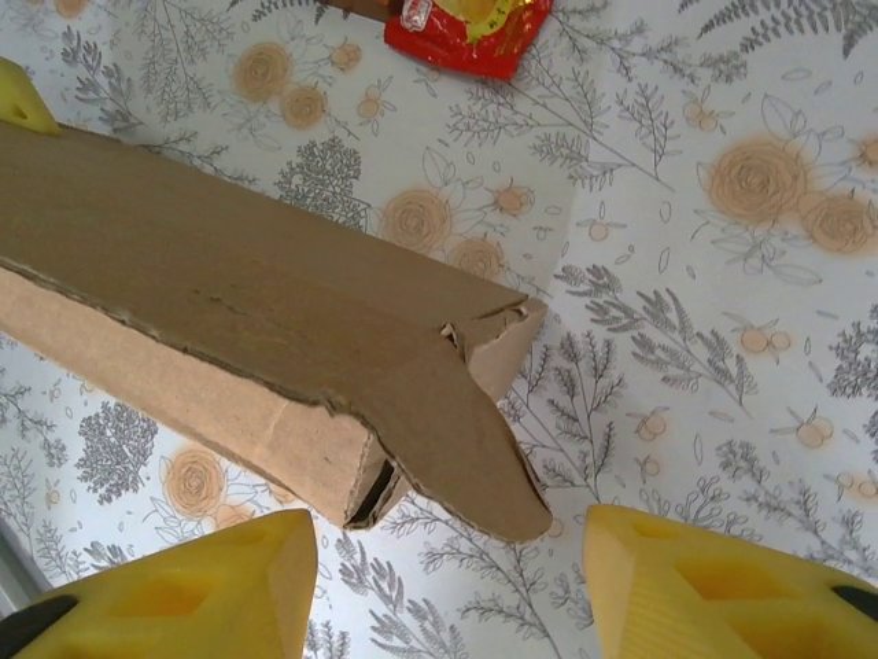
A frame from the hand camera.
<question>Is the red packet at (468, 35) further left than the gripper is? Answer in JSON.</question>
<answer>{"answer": false}</answer>
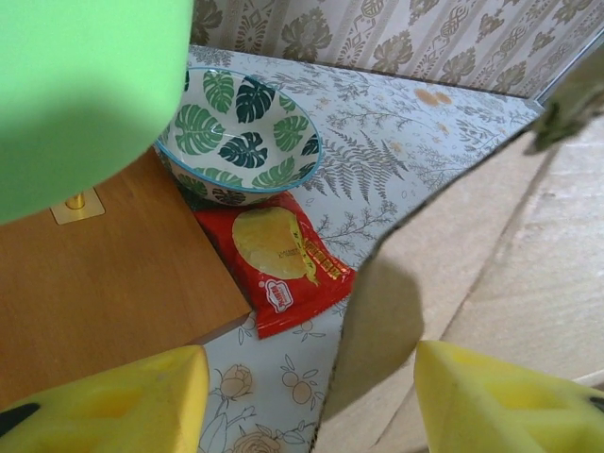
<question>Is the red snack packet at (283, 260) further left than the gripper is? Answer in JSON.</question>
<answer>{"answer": true}</answer>
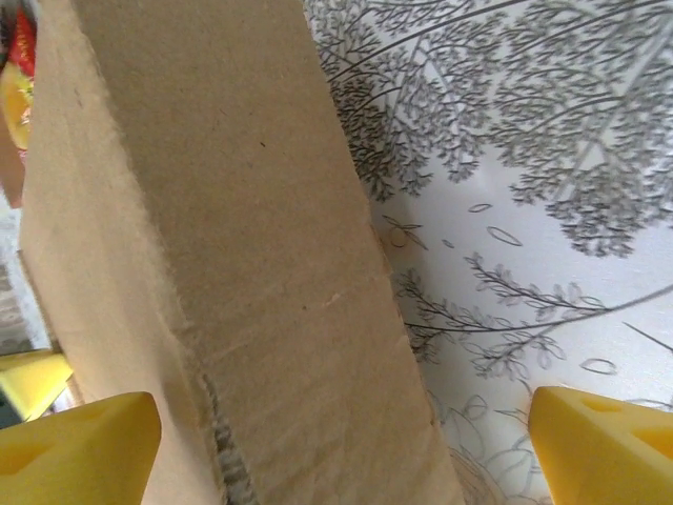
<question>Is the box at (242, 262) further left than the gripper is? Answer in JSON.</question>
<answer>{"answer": true}</answer>
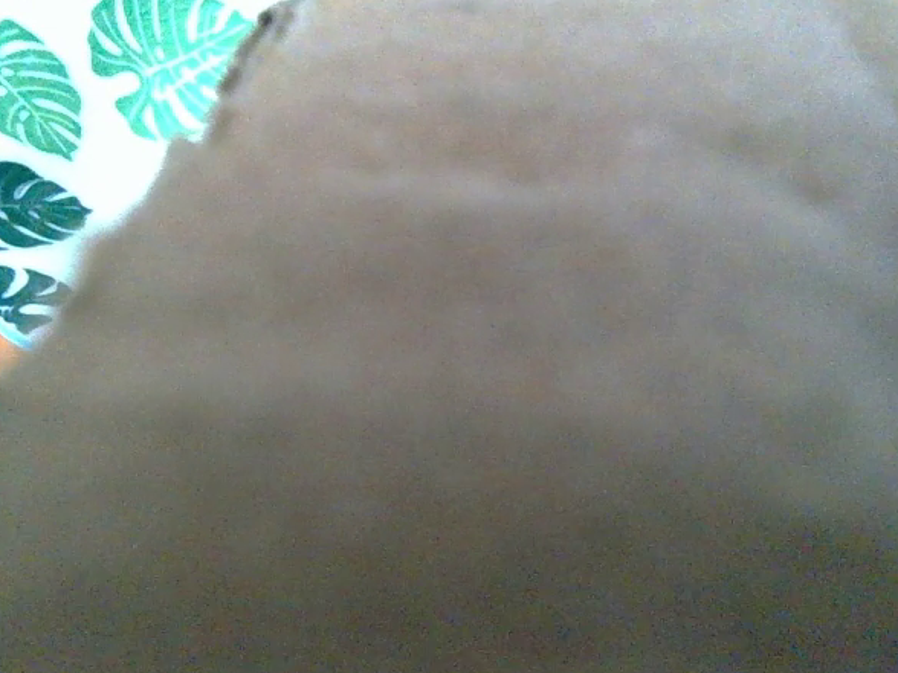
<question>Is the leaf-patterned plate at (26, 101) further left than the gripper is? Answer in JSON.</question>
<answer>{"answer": true}</answer>
